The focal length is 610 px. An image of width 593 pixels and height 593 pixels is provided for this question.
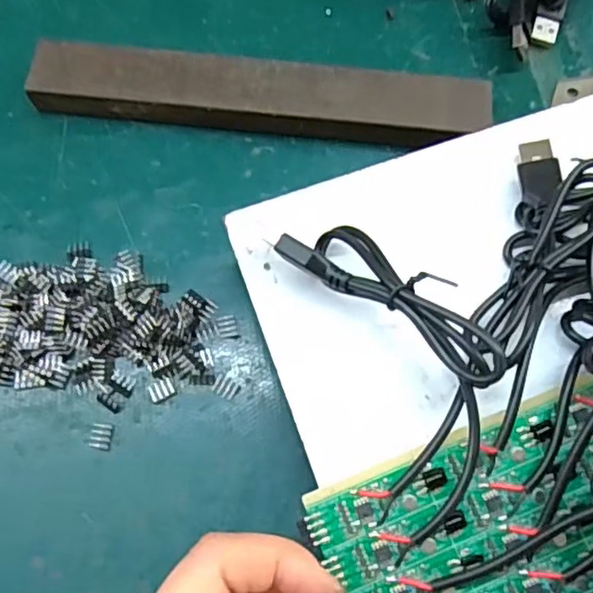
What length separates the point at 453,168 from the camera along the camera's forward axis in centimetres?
23.8

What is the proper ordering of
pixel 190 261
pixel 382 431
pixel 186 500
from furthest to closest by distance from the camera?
pixel 190 261 → pixel 186 500 → pixel 382 431

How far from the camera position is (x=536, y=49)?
300 millimetres

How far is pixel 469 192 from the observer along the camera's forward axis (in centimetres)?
23.5

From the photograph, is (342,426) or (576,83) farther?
(576,83)

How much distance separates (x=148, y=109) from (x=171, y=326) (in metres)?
0.104

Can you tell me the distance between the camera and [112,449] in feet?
0.779

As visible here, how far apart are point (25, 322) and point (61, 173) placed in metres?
0.075

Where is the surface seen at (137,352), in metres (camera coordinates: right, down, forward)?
(-0.064, 0.023, 0.247)

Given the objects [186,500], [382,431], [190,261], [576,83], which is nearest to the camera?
[382,431]

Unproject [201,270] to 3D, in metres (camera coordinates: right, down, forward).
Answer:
(-0.041, -0.011, 0.263)

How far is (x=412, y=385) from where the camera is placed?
212mm

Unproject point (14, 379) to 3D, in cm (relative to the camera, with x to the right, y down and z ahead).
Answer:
(-11.3, 3.3, 24.4)

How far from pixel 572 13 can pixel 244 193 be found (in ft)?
0.628

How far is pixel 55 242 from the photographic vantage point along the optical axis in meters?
0.267

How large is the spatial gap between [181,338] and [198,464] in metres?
0.050

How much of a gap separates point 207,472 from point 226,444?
0.012 m

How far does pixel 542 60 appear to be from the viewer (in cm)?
29.9

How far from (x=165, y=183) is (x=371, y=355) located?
12.8 centimetres

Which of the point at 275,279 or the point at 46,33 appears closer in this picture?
the point at 275,279

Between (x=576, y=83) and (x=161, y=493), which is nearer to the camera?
(x=161, y=493)

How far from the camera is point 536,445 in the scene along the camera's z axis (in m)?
0.193

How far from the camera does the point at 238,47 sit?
30.3cm
